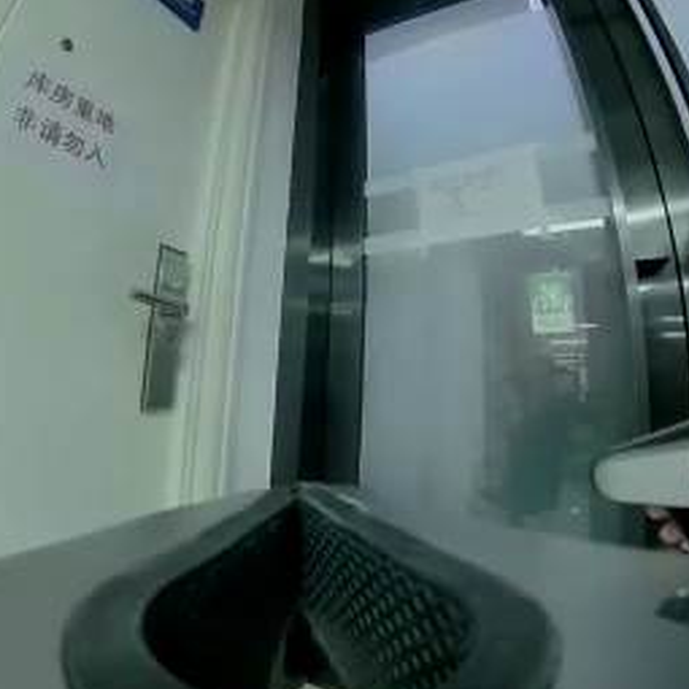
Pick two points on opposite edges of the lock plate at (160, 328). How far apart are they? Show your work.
True span ≈ 34.2 cm
Opposite edges: (160, 244), (160, 412)
Apparent span = 412 - 244 = 168 px
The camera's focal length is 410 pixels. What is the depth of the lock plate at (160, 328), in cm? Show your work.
Depth = focal length × true span / apparent span = 410 × 34.2 / 168 = 83.5 cm
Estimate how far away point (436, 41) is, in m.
1.202
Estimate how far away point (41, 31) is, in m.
0.619
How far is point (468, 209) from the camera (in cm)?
100.7
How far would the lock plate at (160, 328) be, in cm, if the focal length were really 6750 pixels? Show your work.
Depth = focal length × true span / apparent span = 6750 × 34.2 / 168 = 1374.1 cm
